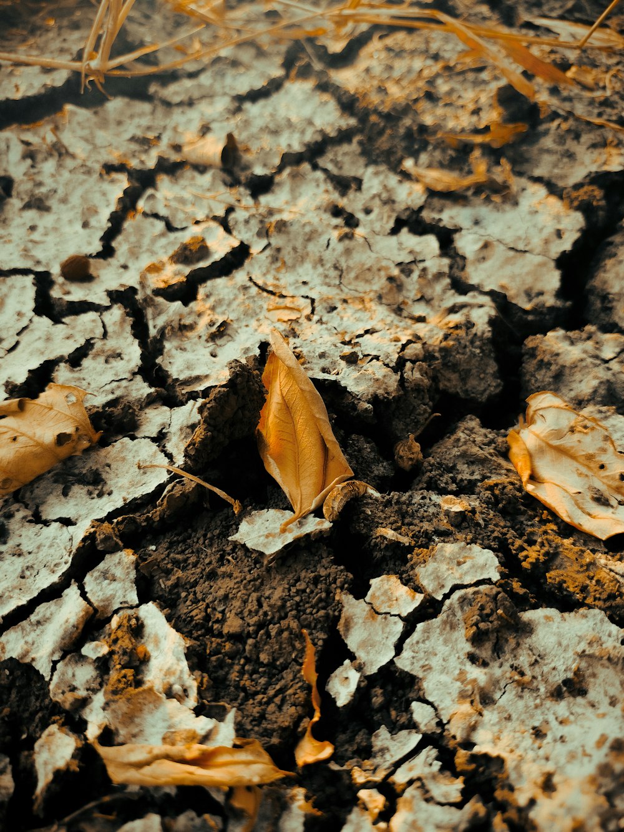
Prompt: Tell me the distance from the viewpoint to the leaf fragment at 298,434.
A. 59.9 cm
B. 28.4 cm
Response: B

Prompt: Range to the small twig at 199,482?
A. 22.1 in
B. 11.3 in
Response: B

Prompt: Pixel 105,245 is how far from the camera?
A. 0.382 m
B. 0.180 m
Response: A

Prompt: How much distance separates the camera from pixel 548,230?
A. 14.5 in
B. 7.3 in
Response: A

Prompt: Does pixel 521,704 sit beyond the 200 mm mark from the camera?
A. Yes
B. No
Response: A

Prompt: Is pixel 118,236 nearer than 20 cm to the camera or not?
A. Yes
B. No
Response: B

